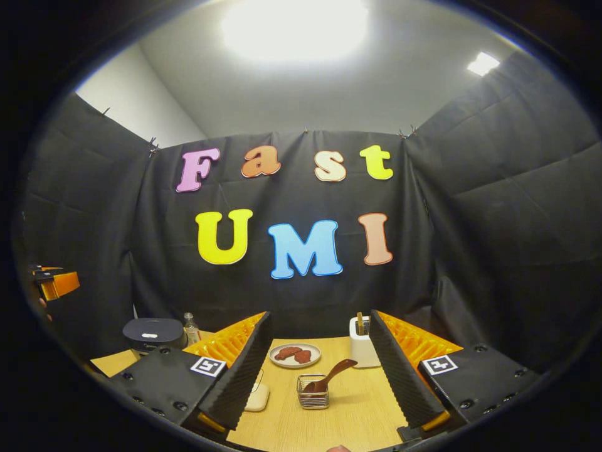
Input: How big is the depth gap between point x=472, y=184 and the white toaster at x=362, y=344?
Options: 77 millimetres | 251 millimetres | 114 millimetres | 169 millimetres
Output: 169 millimetres
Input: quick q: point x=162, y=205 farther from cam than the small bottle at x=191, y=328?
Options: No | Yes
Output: Yes
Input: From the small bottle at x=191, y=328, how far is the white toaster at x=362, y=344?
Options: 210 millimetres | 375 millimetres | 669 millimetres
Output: 669 millimetres
